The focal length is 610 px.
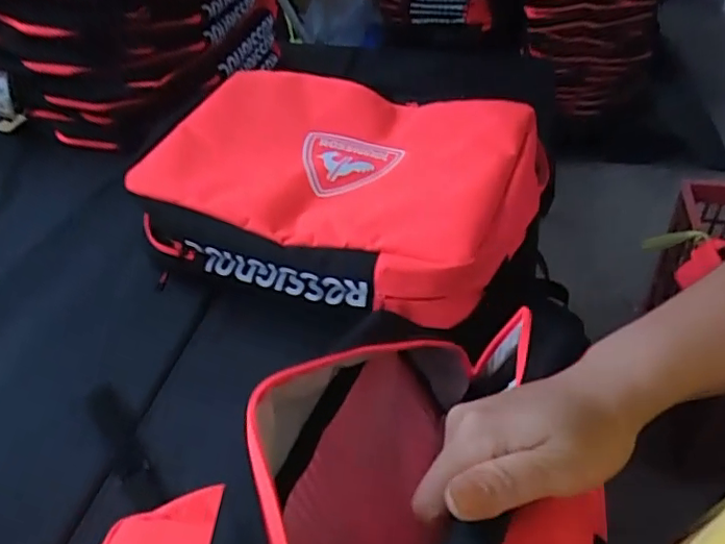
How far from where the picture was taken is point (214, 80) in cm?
107.6

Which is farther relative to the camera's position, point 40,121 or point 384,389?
point 40,121

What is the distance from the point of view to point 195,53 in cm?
102.5

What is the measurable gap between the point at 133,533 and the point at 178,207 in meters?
0.384

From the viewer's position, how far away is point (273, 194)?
0.772 m

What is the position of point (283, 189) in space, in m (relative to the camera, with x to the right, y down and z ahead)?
(-0.101, -0.106, 0.787)

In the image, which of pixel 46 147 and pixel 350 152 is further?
pixel 46 147

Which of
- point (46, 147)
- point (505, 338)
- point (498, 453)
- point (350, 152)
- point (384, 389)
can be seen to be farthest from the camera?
point (46, 147)

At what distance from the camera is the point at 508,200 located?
2.557 feet

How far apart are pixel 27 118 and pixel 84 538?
846 millimetres

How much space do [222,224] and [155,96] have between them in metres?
0.412

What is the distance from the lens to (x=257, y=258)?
2.339ft

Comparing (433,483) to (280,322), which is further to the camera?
(280,322)

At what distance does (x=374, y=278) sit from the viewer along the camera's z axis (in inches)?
26.77

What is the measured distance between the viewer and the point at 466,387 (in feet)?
1.653

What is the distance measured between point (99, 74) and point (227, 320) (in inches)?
20.44

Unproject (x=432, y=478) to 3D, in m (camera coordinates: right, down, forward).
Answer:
(0.032, 0.093, 0.277)

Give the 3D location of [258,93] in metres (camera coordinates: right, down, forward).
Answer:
(-0.158, -0.272, 0.934)

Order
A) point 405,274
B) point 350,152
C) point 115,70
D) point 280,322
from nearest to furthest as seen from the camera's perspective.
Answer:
point 405,274 < point 280,322 < point 350,152 < point 115,70

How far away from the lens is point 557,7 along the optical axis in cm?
207.5

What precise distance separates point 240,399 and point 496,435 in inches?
19.58

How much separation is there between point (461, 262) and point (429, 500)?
408 millimetres

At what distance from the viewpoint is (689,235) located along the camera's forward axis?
141.4cm
